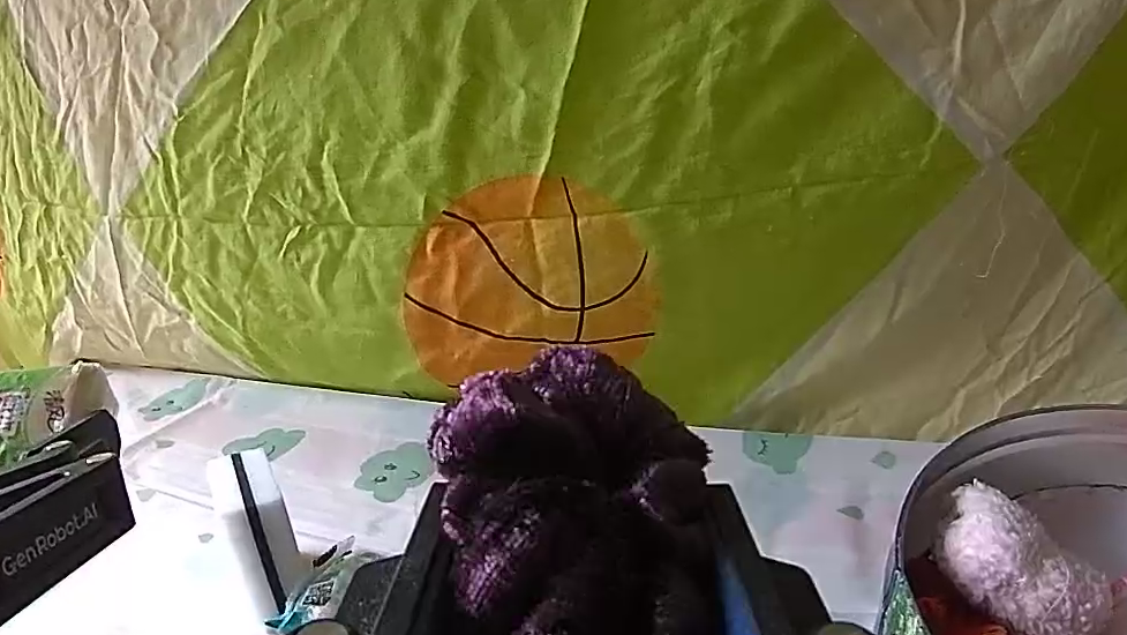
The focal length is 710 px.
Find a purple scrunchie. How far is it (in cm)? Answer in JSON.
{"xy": [583, 617], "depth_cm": 8.9}
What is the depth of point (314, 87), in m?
0.371
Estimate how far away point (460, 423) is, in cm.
11.0
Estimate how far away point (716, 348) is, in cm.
39.3
